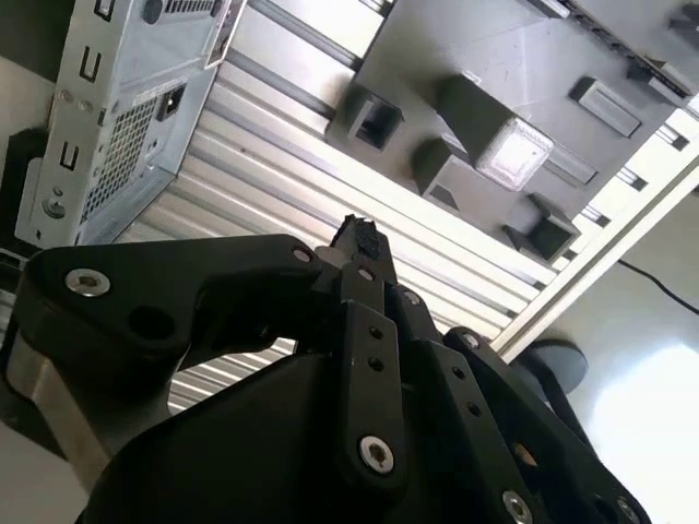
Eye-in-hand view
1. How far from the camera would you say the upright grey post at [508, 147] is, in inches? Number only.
7.6
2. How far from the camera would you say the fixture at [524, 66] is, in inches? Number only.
11.9
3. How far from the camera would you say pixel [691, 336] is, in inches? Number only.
60.6
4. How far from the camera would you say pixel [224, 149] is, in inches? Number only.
13.4
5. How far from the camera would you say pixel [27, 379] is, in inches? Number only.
2.8
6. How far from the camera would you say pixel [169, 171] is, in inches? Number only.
13.3
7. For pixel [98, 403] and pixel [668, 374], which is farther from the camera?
pixel [668, 374]
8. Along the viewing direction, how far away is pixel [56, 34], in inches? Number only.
7.8
